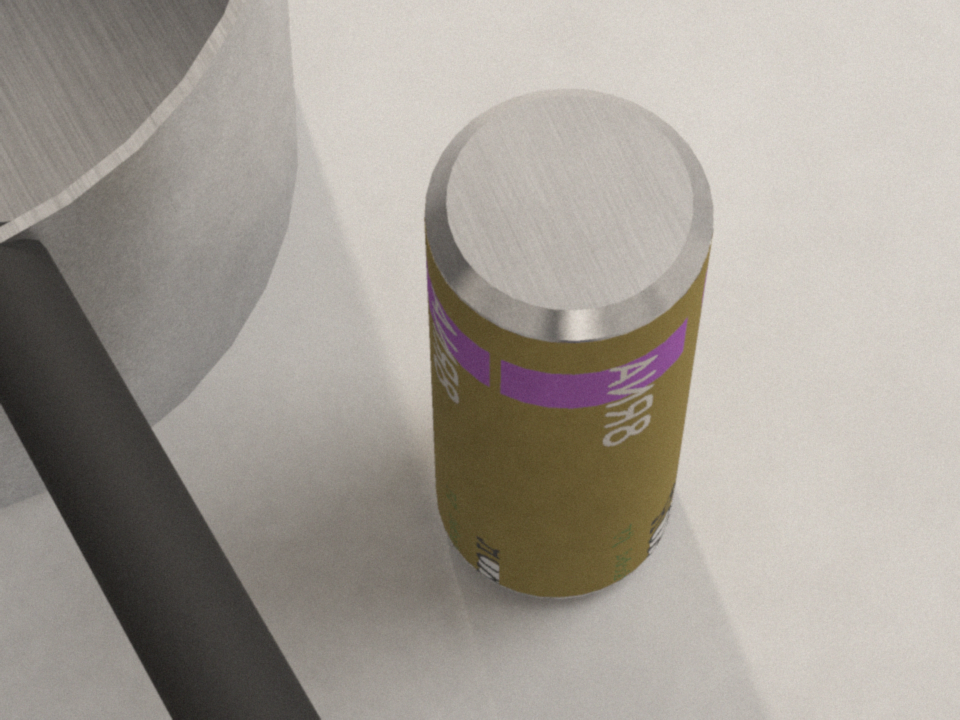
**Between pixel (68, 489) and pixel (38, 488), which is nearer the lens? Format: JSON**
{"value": "pixel (68, 489)"}

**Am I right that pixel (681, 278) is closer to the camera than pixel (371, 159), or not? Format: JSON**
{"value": true}

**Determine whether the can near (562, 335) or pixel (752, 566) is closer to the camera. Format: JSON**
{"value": "can near (562, 335)"}

